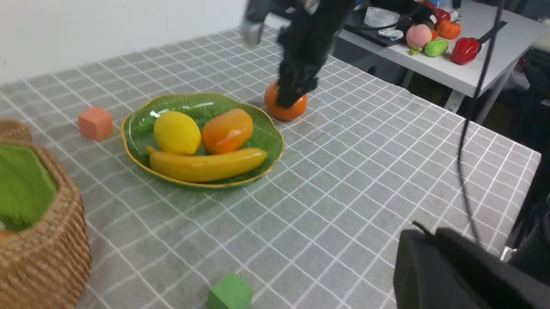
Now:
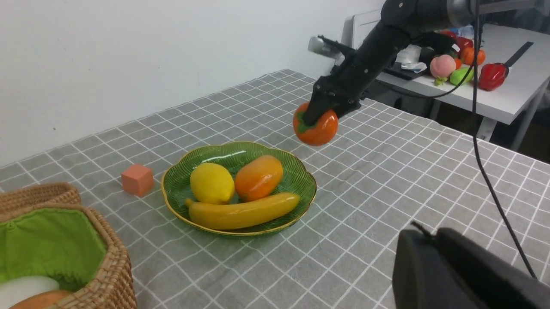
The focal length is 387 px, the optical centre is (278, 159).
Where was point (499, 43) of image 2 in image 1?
[476, 19]
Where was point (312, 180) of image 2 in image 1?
[280, 138]
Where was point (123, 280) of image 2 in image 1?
[75, 223]
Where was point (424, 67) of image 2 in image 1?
[401, 35]
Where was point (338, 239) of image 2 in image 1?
[302, 197]
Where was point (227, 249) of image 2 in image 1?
[189, 200]
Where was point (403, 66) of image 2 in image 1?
[380, 32]
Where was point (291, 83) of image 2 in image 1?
[266, 38]
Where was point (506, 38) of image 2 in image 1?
[482, 15]
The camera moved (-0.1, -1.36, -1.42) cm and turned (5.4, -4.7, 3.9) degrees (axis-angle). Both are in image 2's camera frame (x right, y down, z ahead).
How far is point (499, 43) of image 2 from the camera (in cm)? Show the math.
Same point in image 1: (476, 19)
Lens distortion: small
Without the rotation = (476, 19) rotated by (-5.4, 4.7, -3.9) degrees = (502, 39)
Shift in y = 39 - 43 = -4 px, too small to triangulate
Estimated depth ~ 172.1 cm
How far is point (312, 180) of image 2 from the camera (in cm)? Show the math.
Same point in image 1: (280, 138)
Lens distortion: small
Without the rotation = (280, 138) rotated by (-5.4, 4.7, -3.9) degrees = (312, 173)
Shift in y = 173 - 180 = -7 px, too small to triangulate
Estimated depth ~ 66.1 cm
